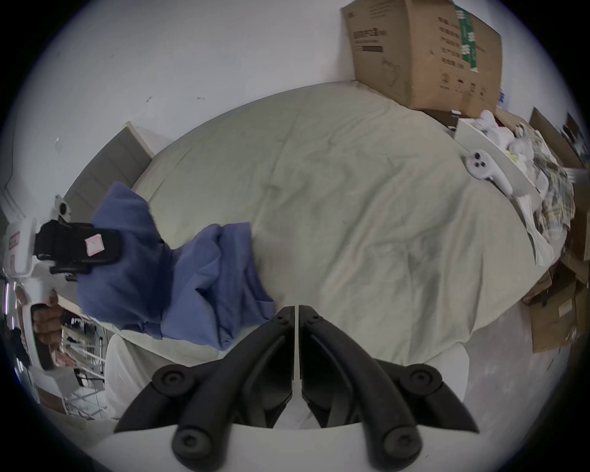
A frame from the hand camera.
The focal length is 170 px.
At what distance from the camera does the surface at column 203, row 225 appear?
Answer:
308mm.
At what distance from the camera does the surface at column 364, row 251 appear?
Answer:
204mm.
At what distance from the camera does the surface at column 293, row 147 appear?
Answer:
366mm.
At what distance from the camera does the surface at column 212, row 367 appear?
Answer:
50mm.
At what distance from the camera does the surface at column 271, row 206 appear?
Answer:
284mm.
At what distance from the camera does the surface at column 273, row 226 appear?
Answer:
260mm.
